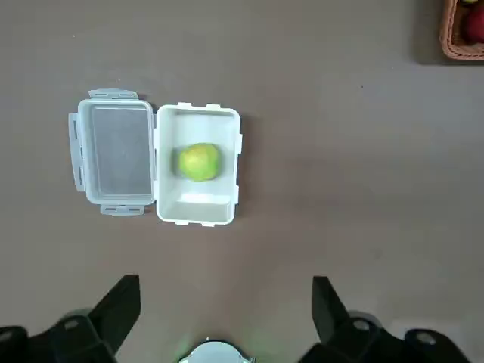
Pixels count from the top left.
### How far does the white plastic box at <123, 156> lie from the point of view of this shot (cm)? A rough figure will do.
64

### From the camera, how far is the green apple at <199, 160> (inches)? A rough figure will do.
21

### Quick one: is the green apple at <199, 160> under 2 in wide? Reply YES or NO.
NO

